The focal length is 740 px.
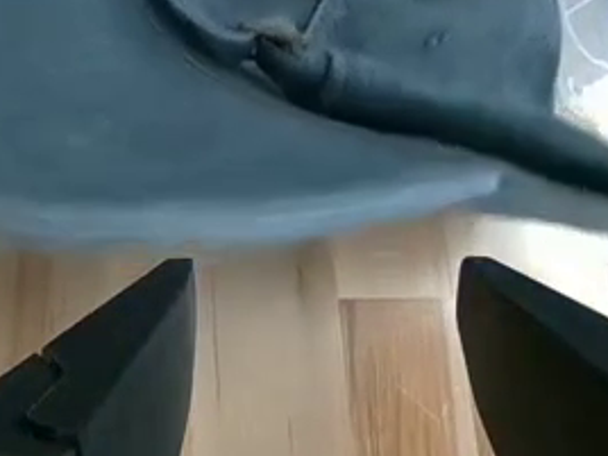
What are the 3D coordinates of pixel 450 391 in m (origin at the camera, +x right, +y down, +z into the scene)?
(0.039, 0.044, 0.205)

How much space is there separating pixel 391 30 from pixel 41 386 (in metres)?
0.155

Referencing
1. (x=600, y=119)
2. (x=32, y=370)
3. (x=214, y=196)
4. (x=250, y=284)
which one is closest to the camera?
(x=32, y=370)

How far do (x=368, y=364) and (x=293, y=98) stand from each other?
7.2cm

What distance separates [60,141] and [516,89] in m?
0.156

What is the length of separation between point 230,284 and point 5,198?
0.059m

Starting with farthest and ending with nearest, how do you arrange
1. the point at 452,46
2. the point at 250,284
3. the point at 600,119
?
the point at 600,119 → the point at 452,46 → the point at 250,284

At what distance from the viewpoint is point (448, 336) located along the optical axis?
210mm

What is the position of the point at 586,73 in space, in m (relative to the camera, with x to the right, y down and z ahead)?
(0.112, -0.062, 0.293)

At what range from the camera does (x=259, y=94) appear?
153mm

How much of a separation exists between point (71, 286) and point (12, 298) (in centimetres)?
1.2

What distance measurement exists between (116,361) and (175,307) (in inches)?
0.68

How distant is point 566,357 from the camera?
7.8 cm

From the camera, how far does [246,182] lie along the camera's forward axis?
13.4 centimetres

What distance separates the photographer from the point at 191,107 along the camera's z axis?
0.471ft

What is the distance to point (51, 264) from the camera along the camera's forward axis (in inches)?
5.71

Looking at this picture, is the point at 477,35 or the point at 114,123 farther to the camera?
the point at 477,35

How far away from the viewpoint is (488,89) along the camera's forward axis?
0.225 metres

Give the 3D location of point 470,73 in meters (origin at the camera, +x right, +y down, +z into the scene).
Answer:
(0.050, -0.046, 0.219)

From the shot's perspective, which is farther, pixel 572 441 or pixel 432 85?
pixel 432 85

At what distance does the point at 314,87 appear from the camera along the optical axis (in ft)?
0.517

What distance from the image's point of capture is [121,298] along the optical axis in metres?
0.090

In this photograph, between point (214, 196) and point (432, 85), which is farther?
point (432, 85)
